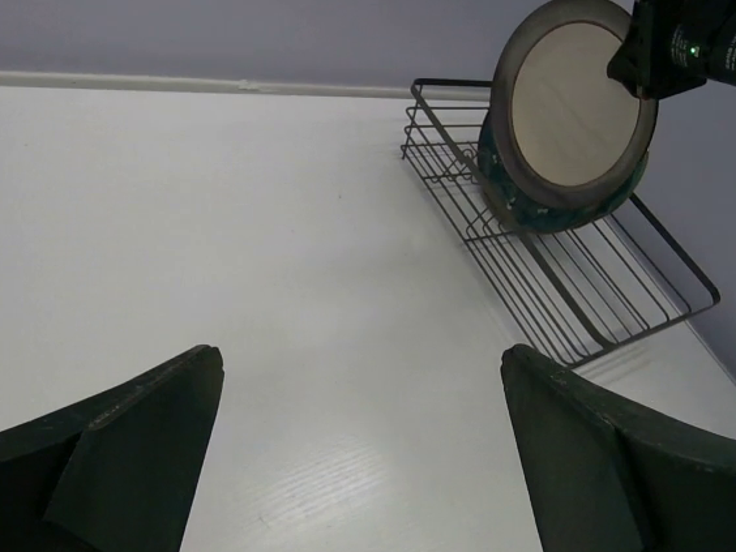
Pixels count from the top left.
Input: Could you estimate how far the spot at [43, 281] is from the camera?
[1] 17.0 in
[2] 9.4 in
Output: [1] 17.0 in
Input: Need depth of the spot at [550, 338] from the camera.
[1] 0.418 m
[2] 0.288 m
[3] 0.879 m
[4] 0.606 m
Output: [4] 0.606 m
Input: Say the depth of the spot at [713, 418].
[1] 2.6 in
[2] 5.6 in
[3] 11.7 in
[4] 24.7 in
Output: [4] 24.7 in
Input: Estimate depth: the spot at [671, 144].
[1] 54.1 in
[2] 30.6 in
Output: [2] 30.6 in
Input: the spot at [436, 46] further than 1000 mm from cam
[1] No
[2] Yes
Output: [1] No
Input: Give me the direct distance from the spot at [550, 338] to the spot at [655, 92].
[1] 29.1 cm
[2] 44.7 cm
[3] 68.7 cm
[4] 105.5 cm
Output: [1] 29.1 cm
